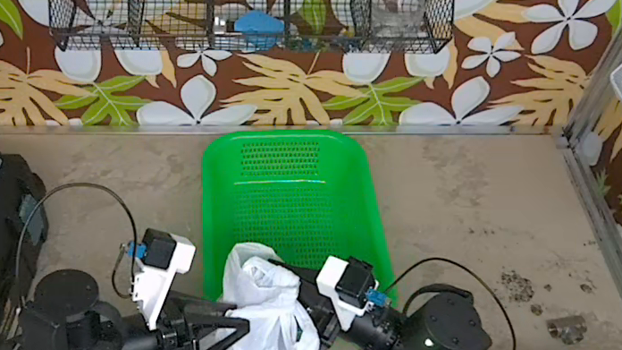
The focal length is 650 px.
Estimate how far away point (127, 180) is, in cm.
116.5
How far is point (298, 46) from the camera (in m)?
0.952
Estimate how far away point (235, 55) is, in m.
1.146
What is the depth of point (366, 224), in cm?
98.8
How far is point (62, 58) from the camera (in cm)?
114.8
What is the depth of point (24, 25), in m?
1.089
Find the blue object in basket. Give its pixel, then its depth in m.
(256, 27), 0.964 m
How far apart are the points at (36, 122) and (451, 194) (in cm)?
78.4
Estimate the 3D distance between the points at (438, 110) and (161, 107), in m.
0.528
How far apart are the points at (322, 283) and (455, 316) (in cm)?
13.0
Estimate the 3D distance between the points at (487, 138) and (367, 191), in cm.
35.7
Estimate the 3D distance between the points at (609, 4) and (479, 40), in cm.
20.4
